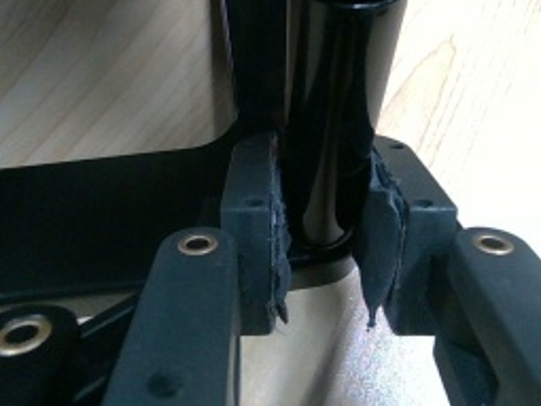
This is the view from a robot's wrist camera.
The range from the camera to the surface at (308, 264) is 10.3 cm.
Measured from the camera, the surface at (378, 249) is 8.8 cm away.
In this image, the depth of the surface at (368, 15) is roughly 6.1 cm.
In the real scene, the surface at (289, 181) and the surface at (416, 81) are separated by 9.0 cm, point to point.
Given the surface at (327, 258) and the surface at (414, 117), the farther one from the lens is the surface at (414, 117).
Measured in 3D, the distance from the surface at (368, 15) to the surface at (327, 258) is 5.7 cm.
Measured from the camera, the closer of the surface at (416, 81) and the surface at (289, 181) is the surface at (289, 181).
